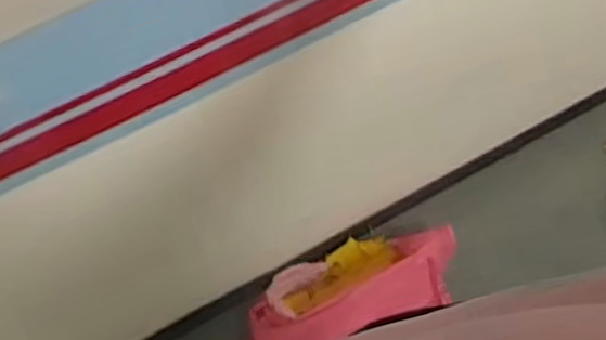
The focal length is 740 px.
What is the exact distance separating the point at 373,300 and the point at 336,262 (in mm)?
156

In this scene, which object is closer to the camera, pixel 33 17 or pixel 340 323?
pixel 33 17

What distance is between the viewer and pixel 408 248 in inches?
60.16

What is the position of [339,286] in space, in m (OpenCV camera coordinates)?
(0.076, 0.241, 1.533)

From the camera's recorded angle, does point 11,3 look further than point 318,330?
No

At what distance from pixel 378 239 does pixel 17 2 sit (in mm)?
1137

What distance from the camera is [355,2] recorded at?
822mm

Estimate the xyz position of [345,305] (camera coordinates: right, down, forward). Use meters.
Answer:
(0.080, 0.259, 1.412)

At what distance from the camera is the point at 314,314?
141.4cm

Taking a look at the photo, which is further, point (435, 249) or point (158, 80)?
point (435, 249)

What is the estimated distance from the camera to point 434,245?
1.423 meters

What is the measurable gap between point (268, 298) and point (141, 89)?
30.19 inches

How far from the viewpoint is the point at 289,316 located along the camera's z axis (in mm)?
1407

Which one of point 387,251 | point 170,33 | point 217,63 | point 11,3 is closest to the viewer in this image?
point 11,3

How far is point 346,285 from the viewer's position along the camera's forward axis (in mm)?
1536

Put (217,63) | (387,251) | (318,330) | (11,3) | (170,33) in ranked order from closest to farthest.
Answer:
1. (11,3)
2. (170,33)
3. (217,63)
4. (318,330)
5. (387,251)

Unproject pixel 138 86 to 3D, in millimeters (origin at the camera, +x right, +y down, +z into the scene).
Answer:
(-166, -84, 737)

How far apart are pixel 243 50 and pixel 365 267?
0.858 m

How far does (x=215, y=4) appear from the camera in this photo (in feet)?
2.312

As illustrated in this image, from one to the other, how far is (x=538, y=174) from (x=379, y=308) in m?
0.410

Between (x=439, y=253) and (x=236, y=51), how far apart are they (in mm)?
775

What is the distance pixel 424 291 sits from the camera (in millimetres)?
1394

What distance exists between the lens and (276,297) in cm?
142.3
